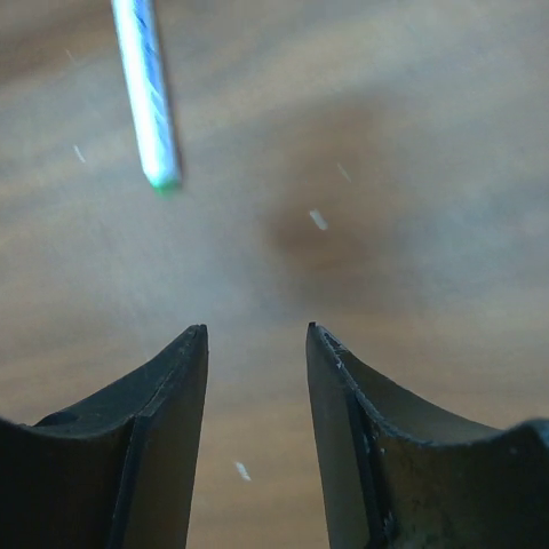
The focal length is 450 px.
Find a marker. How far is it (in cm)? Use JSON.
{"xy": [142, 68], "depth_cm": 16.7}
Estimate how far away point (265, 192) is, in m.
0.183
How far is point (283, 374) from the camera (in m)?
0.211
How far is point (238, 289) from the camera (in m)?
0.200
